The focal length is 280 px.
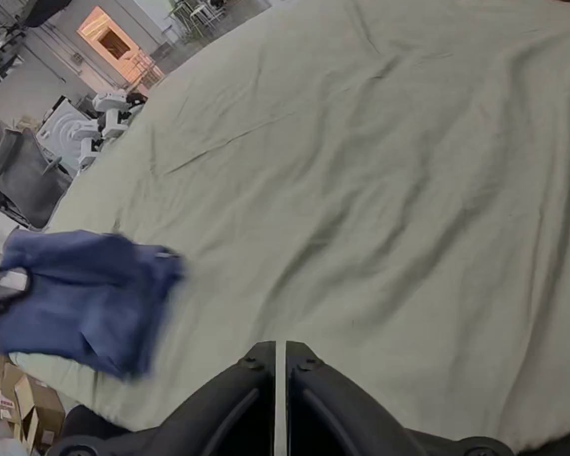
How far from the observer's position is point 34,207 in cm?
136.0

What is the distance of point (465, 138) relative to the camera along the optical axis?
19.5 cm

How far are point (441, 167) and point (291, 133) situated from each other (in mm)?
175

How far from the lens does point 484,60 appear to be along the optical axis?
0.22 meters

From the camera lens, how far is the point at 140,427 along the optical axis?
8.38 inches

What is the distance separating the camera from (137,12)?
4.71 m

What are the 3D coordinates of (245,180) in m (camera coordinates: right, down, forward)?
(-0.044, -0.053, 0.309)

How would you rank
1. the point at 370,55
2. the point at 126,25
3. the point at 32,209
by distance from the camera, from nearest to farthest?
the point at 370,55 → the point at 32,209 → the point at 126,25

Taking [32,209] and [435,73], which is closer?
[435,73]

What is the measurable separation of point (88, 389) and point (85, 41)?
27.435 ft

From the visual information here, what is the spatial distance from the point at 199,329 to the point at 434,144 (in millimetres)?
258

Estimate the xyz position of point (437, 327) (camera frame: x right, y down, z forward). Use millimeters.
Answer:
(91, 59, 146)

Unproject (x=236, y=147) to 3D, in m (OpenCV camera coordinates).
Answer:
(-0.063, -0.105, 0.358)

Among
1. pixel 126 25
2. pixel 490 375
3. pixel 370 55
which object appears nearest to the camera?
pixel 490 375

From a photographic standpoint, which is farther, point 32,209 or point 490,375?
point 32,209

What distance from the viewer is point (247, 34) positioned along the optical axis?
700 mm

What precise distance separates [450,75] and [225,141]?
0.30 m

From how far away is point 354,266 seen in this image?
194 mm

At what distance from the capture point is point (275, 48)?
1.634ft

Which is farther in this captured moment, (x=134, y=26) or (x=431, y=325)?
(x=134, y=26)

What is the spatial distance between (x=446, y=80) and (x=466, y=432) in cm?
29.9

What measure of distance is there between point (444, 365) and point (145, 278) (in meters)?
0.28

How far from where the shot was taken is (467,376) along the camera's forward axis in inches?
4.82
